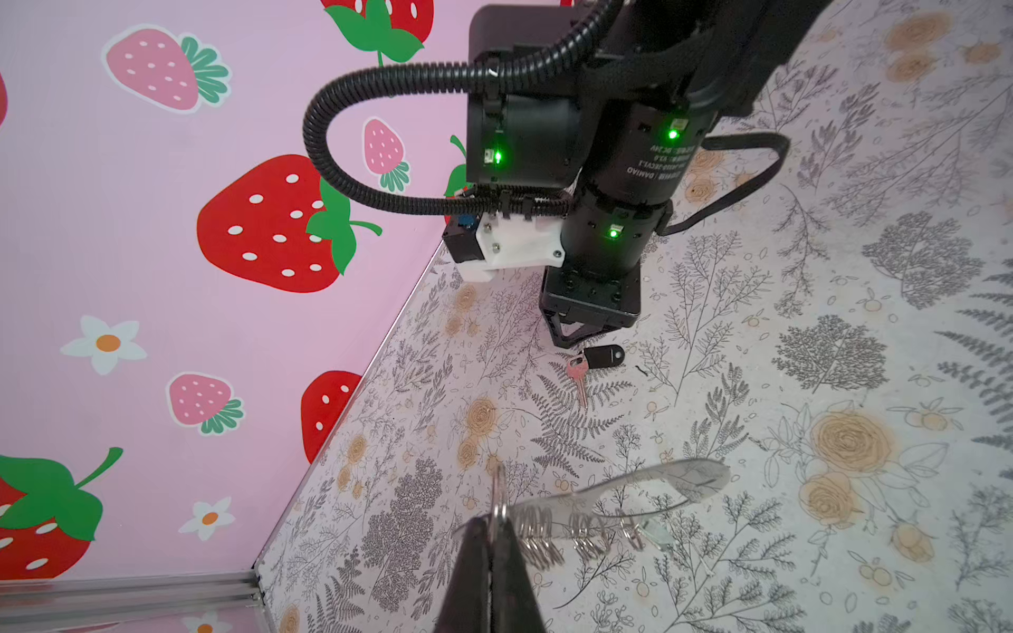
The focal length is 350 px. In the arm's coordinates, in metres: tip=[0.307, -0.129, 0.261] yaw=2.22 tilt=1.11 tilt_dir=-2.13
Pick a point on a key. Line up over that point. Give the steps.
Key: pixel (578, 363)
Where the gripper would land: (678, 546)
Error right in the image ≈ -0.058 m
Error up in the image ≈ 0.158 m
Image right, in the arm's axes = (cos(yaw), sin(yaw)) = (cos(2.22), sin(2.22)) = (-0.605, 0.797)
Image up, in the arm's axes = (-sin(yaw), cos(yaw)) = (-0.797, -0.605)
Move = error right × image right + error up × image up = -0.058 × (-0.605, 0.797) + 0.158 × (-0.797, -0.605) = (-0.091, -0.142) m
New position = tip + move = (0.307, -0.129) + (-0.091, -0.142) = (0.216, -0.271) m
Distance to move = √((-0.091)² + (-0.142)²) = 0.169 m
Lined up before moving (within 0.02 m)? 0.169 ≥ 0.02, so no
